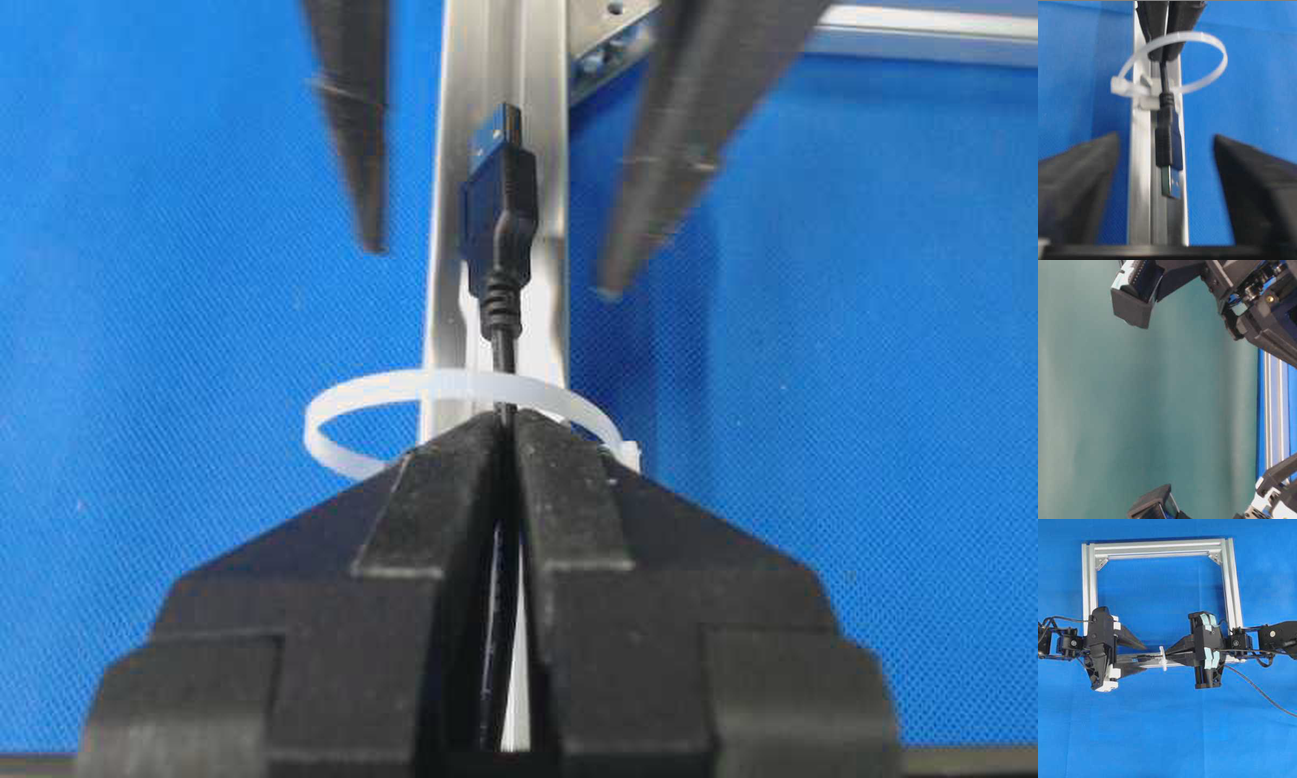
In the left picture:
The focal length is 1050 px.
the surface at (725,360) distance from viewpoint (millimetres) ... 249
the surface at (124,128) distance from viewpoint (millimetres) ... 271
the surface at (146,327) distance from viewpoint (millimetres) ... 245
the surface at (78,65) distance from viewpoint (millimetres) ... 281
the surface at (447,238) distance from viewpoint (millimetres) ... 232
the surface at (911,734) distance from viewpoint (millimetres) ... 212
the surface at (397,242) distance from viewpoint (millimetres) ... 259
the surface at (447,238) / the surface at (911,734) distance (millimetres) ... 141
